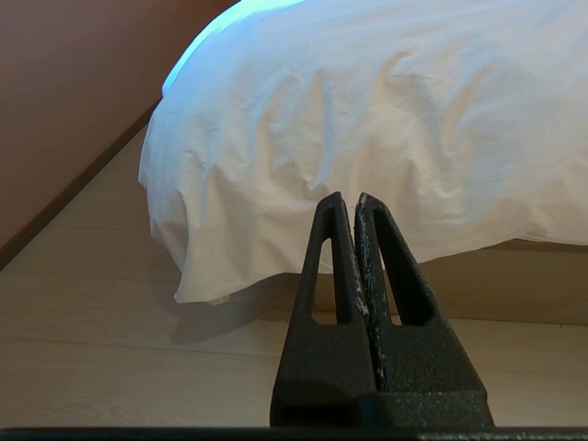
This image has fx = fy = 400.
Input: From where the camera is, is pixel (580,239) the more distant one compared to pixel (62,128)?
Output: No
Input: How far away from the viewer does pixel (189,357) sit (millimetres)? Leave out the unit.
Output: 857
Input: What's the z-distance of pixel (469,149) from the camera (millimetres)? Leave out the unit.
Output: 512
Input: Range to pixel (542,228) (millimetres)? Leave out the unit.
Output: 523
